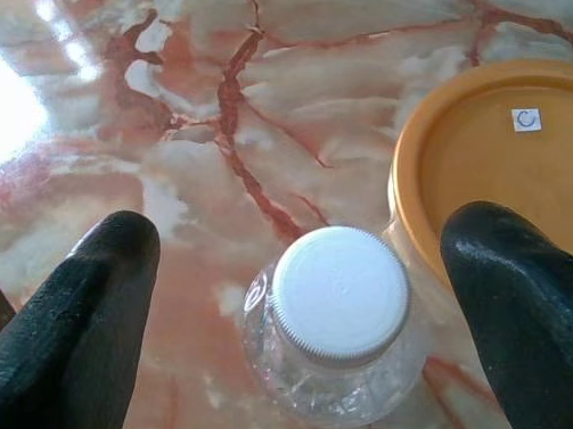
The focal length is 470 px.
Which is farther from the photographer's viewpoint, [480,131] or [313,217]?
[313,217]

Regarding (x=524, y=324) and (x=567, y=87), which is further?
(x=567, y=87)

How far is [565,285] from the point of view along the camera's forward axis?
0.227 ft

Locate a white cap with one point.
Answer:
(340, 295)

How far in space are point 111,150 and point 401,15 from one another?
0.207 meters

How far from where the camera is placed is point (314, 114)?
0.274 meters

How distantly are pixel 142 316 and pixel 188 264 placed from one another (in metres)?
0.147

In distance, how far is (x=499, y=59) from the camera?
0.932ft

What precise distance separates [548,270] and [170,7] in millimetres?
318

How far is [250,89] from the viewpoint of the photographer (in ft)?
0.935

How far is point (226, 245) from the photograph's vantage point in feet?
0.789

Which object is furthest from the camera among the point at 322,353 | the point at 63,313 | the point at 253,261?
the point at 253,261

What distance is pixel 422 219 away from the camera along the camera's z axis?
176 millimetres

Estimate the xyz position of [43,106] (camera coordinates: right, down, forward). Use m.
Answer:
(-0.156, -0.070, 0.290)

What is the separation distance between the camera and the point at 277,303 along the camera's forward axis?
0.091 meters

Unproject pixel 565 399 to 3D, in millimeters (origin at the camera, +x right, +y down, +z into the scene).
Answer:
(39, 26, 65)

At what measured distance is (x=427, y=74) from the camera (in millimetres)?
283

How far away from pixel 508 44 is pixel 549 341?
27.3cm
